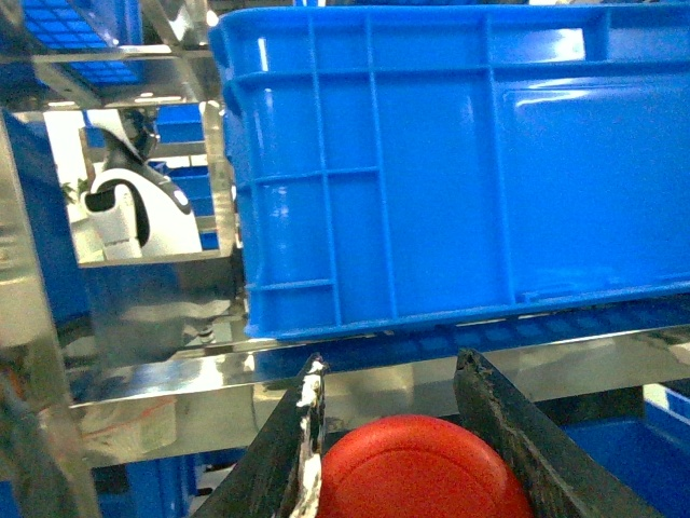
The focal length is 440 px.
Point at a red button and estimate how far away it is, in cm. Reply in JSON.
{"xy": [415, 469], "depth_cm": 7.0}
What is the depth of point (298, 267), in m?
0.215
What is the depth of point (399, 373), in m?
0.243
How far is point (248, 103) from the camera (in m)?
0.210
